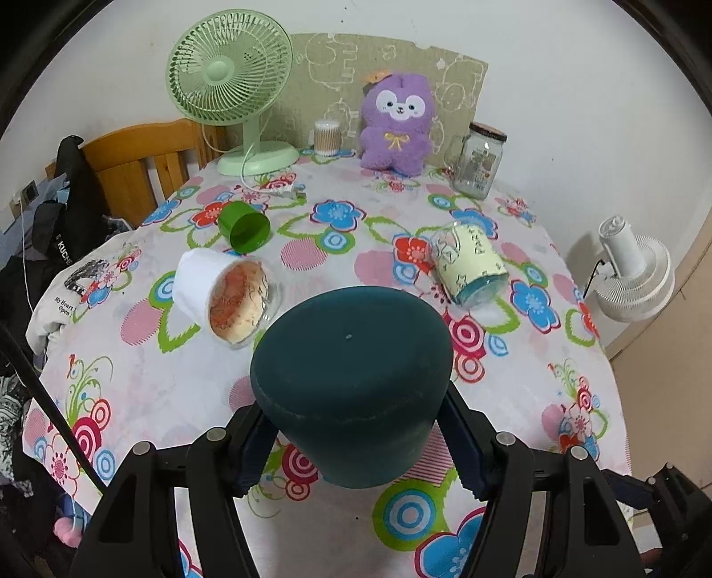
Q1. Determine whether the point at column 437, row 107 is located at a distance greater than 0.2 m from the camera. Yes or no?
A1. Yes

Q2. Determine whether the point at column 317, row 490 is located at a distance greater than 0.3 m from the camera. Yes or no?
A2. No

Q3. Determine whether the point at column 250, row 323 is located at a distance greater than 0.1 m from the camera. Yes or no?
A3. Yes

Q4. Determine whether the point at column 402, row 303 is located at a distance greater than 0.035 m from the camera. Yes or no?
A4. Yes

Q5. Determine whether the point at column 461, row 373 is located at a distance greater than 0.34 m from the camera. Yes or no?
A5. No

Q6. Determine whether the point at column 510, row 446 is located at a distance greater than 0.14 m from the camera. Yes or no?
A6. No

